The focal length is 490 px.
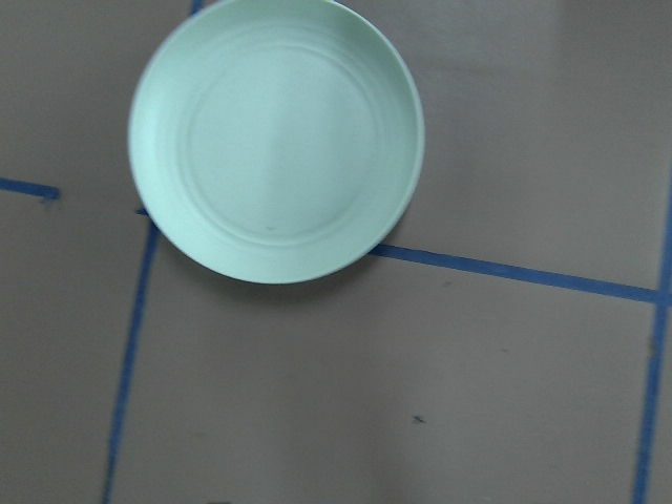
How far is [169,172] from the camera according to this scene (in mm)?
393

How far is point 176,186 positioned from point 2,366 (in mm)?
219

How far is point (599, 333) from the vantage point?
37.0cm

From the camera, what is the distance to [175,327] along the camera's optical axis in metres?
0.401

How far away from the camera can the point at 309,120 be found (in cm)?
39.4

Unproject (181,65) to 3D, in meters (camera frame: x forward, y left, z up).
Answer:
(0.395, 0.127, 0.150)

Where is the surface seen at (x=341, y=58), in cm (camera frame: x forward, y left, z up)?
(39.0, -0.4, 15.4)

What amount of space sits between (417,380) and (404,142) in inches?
7.29

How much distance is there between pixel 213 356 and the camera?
1.301 ft

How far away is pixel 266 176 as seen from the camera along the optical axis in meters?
0.394

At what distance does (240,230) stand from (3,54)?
27.7 cm

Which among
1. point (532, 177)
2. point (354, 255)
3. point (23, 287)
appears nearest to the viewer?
point (354, 255)

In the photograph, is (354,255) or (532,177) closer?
(354,255)

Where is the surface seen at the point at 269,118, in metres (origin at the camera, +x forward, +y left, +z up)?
(0.397, 0.056, 0.108)

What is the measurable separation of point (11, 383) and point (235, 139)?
0.927 feet

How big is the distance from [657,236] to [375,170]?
222mm

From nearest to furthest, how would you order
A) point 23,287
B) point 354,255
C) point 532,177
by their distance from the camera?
point 354,255 → point 532,177 → point 23,287

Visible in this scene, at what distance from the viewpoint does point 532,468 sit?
1.207ft

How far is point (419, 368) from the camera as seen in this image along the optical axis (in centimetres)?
38.0

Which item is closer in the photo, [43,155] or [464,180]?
[464,180]

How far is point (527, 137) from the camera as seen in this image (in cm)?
38.4

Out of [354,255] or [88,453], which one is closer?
[354,255]

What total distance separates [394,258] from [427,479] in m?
0.172
